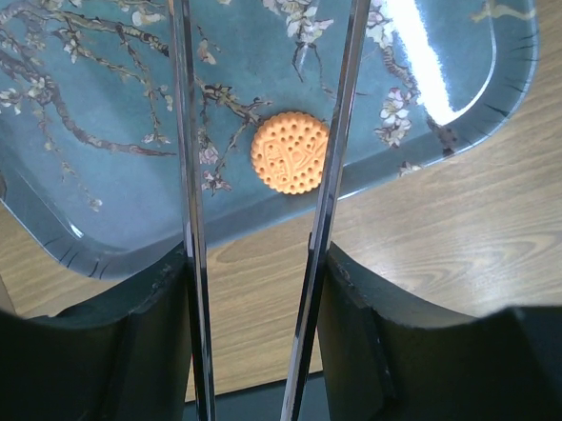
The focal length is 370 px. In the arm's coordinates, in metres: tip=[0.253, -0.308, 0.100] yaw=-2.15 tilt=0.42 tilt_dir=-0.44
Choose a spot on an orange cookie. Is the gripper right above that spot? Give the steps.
Orange cookie: at (290, 144)
Spot straight below the gripper: (264, 171)
Gap right in the picture: about 0.014 m
Gap up in the picture: about 0.017 m
Picture right, in the arm's axes = (cos(yaw), sin(yaw)) = (cos(-2.15), sin(-2.15)) = (-0.547, -0.837)
Picture up, in the arm's axes = (-sin(yaw), cos(yaw)) = (0.837, -0.547)
Move = gap right * picture right + gap up * picture up = 0.014 * (-0.547, -0.837) + 0.017 * (0.837, -0.547) = (0.007, -0.021) m
New position = tip + move = (0.253, -0.308) + (0.007, -0.021) = (0.260, -0.329) m
Length of the move = sqrt(0.007^2 + (-0.021)^2) = 0.022 m
Lined up (within 0.02 m)? 0.022 >= 0.02, so no
